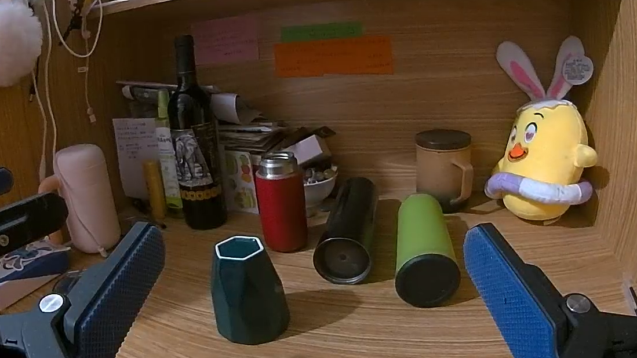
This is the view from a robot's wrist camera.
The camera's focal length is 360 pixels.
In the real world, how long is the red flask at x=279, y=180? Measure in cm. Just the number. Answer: 13.3
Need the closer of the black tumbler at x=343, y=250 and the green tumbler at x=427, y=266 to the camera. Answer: green tumbler
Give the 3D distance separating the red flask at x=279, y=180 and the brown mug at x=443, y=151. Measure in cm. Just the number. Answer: 24.3
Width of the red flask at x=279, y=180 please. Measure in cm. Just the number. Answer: 6.0
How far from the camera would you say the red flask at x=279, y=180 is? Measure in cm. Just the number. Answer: 43.4
